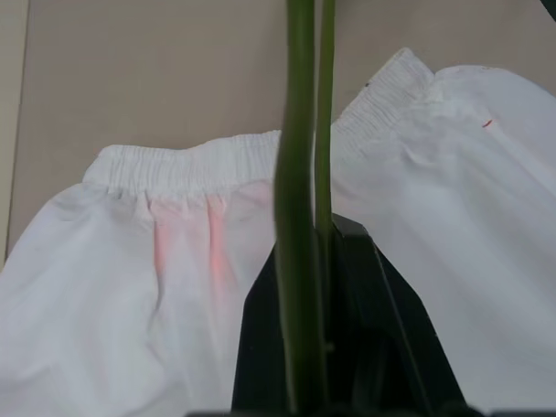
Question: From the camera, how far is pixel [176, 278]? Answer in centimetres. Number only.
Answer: 19.8

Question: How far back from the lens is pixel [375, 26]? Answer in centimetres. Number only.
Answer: 24.7

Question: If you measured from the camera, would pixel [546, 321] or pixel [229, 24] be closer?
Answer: pixel [546, 321]

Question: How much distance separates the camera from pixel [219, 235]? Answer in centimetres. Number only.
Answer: 19.6

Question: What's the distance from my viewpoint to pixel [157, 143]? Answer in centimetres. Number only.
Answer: 25.4

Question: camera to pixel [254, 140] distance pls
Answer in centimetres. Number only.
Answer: 21.2

